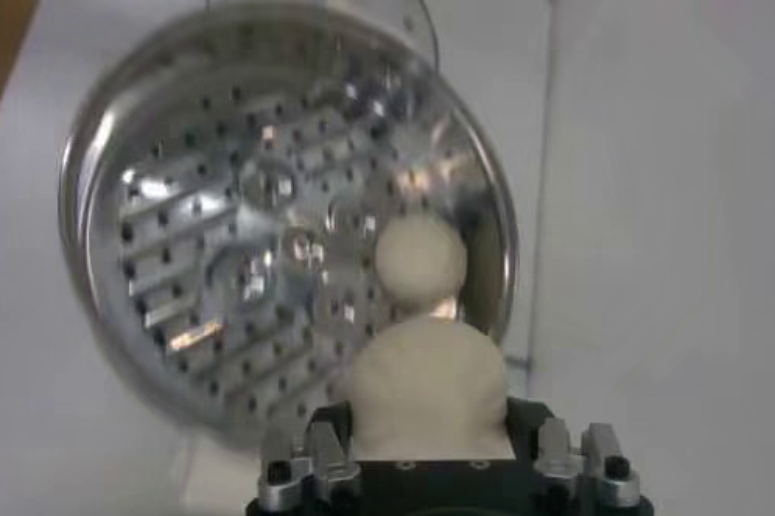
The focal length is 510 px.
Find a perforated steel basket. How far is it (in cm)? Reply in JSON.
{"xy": [273, 131], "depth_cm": 39.6}
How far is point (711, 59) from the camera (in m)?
0.53
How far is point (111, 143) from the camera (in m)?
0.32
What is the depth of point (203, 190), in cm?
36.4
